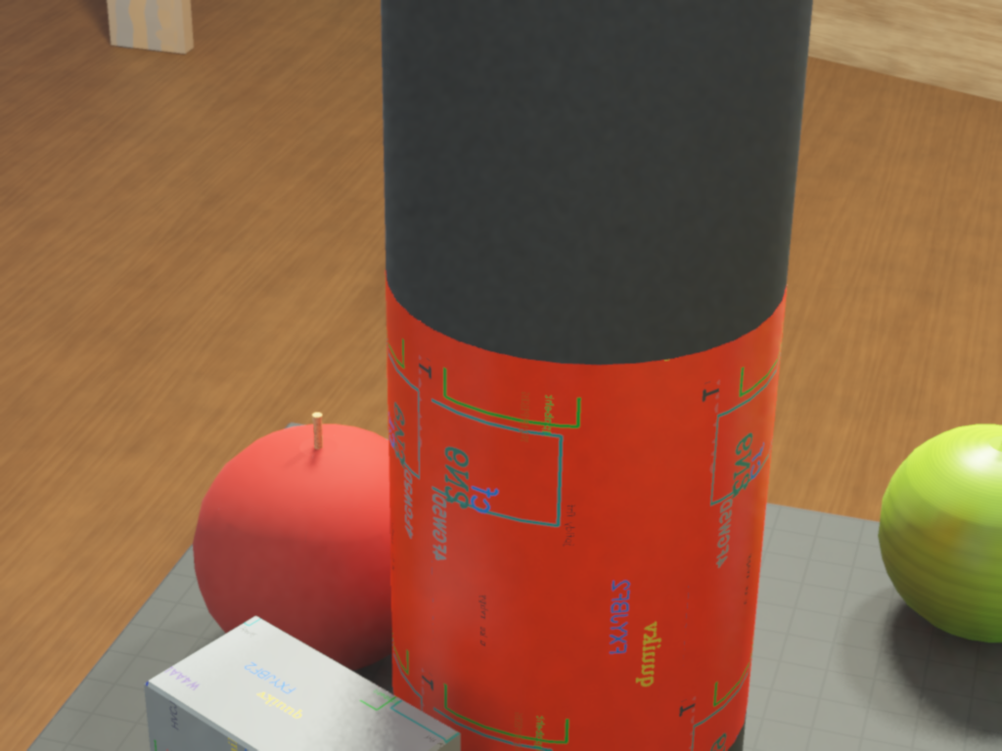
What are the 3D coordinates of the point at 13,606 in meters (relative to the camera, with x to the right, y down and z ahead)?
(-0.469, 0.223, 1.842)

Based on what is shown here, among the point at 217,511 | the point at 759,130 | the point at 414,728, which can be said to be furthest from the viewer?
the point at 217,511

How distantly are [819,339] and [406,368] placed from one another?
198.0 cm

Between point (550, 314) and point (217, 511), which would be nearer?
point (550, 314)

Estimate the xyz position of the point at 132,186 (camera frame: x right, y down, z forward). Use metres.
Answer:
(-0.527, -0.271, 2.735)

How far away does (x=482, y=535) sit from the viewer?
41.0 centimetres

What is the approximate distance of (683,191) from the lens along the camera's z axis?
368mm

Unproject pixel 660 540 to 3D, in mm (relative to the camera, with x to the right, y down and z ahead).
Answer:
(34, 35, 407)

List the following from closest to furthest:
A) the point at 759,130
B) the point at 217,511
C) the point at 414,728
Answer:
the point at 759,130, the point at 414,728, the point at 217,511

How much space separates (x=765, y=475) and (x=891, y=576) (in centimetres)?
14.2

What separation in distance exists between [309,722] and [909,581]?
20.4 cm

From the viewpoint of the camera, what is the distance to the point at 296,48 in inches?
128.36

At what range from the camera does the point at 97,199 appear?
8.830 ft

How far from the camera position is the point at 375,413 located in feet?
7.14

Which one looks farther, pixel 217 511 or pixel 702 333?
pixel 217 511

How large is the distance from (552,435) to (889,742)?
0.18m

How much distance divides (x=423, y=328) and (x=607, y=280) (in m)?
0.04

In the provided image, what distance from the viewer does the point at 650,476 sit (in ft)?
1.31

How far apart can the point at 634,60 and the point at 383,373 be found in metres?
1.91

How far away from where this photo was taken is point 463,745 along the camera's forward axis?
441mm

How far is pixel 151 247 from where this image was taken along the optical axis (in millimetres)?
2555

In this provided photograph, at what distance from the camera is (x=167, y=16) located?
3.19 m
